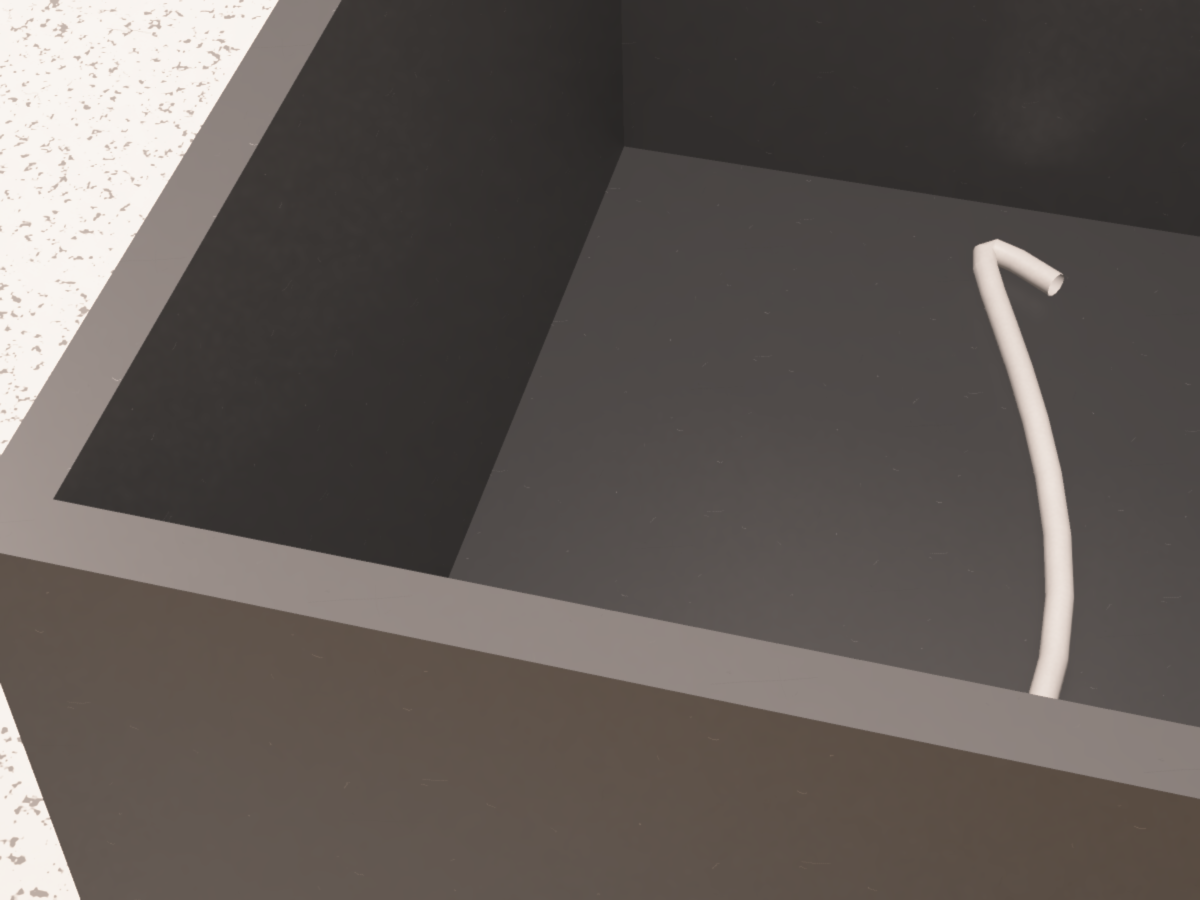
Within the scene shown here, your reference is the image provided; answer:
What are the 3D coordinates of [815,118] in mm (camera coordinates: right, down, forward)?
(55, -85, 569)

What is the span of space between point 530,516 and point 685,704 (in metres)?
0.24

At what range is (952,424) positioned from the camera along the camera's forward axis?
0.52m

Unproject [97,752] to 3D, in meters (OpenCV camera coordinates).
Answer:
(-0.071, 0.042, 0.312)

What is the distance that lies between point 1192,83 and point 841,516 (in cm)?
13.7

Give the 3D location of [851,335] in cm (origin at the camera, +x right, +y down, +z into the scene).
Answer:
(6.1, -2.8, 54.2)

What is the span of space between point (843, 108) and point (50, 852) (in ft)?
0.87

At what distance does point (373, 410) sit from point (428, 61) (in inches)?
2.58

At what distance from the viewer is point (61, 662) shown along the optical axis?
0.30 meters

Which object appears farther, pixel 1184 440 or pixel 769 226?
pixel 769 226

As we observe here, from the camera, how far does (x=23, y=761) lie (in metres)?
0.47

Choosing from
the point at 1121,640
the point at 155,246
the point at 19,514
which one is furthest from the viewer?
the point at 1121,640

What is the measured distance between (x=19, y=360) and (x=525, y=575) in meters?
0.15

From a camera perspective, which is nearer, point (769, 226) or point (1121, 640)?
point (1121, 640)

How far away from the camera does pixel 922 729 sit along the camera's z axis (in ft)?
0.85

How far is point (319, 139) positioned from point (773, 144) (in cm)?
23.7

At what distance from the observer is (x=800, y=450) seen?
1.696 feet

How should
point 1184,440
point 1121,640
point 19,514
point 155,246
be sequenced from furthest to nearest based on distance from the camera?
1. point 1184,440
2. point 1121,640
3. point 155,246
4. point 19,514

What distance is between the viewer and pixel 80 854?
336mm

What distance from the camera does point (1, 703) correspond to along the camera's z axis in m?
0.48

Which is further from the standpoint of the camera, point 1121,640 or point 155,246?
point 1121,640

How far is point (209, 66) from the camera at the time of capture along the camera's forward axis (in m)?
0.62

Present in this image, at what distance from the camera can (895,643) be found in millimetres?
478
